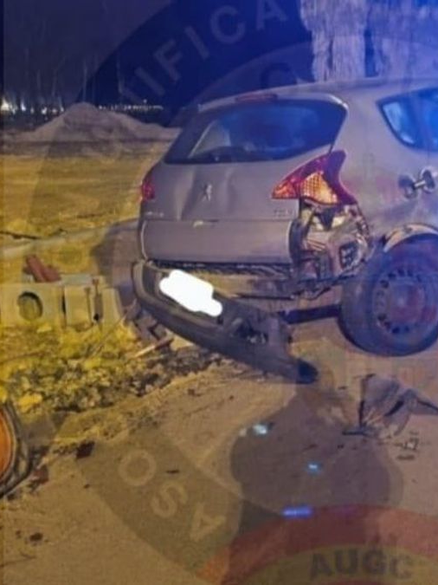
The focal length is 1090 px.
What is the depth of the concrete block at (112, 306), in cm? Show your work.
Edge pixels: (109, 287), (110, 326)
Real size ≈ 27.6 cm
Size in pixels = √((110 - 109)² + (326 - 287)²) = 39 px
Depth = focal length · real size / size in pixels = 1090 · 27.6 / 39 = 771.4 cm
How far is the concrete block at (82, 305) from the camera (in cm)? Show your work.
Edge pixels: (80, 285), (80, 325)
Real size ≈ 28.5 cm
Size in pixels = 325 - 285 = 40 px
Depth = focal length · real size / size in pixels = 1090 · 28.5 / 40 = 776.6 cm
